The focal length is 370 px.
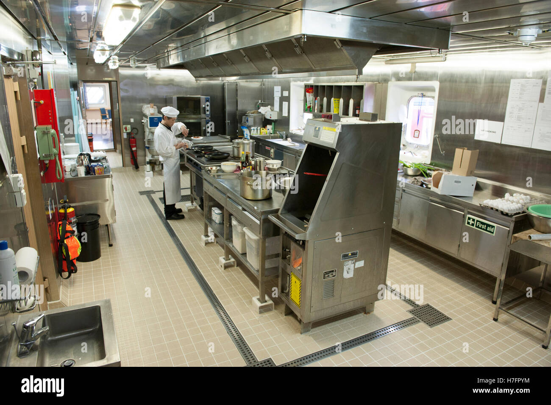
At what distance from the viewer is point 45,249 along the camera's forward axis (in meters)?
3.54

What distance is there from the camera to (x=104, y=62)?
893 cm

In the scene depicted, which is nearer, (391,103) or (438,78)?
(438,78)

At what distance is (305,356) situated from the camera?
3.00 m

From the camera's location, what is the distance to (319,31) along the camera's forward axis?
2732mm

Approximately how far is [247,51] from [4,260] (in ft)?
12.5

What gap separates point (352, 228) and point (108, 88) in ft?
50.0

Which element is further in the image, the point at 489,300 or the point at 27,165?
the point at 489,300

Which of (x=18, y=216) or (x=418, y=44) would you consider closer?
(x=18, y=216)

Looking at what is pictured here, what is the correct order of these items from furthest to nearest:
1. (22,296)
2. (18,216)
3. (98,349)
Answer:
(18,216), (98,349), (22,296)

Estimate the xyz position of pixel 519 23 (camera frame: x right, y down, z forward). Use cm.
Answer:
(187, -137, 280)

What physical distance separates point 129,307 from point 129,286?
42 centimetres

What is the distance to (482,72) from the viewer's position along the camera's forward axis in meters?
4.45

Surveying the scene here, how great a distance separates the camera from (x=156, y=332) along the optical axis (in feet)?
10.7

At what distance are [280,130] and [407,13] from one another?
6.14m

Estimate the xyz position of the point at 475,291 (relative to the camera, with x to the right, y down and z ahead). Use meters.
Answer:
(2.24, 1.00, 4.10)

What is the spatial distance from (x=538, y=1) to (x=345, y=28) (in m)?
1.23

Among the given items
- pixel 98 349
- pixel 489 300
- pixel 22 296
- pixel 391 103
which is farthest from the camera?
pixel 391 103

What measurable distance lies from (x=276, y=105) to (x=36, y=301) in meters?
7.61

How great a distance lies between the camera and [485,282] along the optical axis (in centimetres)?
432

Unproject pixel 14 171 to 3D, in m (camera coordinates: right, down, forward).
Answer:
(-1.80, -0.21, 2.52)

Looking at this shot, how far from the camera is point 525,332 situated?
3.39m

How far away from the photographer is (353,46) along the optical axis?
3150 mm
